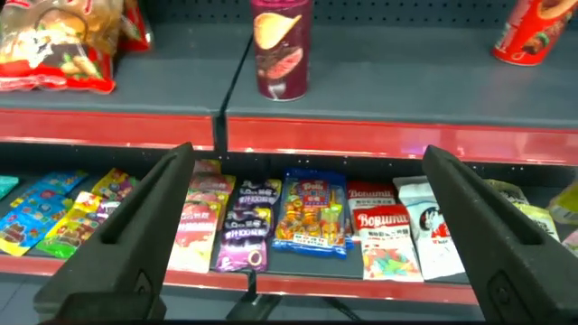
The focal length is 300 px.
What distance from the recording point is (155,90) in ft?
1.265

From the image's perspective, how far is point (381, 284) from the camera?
625 mm

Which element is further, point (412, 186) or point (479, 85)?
point (412, 186)

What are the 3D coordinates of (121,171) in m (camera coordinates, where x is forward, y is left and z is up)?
(0.814, 0.461, -0.013)

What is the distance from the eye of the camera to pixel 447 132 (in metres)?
0.328

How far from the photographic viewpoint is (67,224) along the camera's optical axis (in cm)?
74.0

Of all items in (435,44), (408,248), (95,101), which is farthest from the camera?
(408,248)

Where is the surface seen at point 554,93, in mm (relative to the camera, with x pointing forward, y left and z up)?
(370, -333, 93)

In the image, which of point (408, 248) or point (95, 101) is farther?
point (408, 248)

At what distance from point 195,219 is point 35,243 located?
0.441 m

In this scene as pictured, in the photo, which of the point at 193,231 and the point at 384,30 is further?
the point at 193,231

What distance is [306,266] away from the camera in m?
0.636

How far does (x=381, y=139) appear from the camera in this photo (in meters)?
0.335

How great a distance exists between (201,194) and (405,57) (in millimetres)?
542

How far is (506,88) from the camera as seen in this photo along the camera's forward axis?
1.246ft

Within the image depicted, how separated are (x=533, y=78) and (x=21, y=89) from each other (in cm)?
68.5

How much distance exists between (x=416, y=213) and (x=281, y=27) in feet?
1.792

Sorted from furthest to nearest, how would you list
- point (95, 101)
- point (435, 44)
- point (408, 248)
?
1. point (408, 248)
2. point (435, 44)
3. point (95, 101)

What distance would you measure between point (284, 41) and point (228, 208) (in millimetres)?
506

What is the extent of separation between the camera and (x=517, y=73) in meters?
0.412

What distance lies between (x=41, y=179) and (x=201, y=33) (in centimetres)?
67.1

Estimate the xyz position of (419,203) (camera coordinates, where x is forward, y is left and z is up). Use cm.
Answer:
(69.7, -30.8, -8.6)

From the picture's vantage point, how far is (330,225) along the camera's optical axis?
26.72 inches
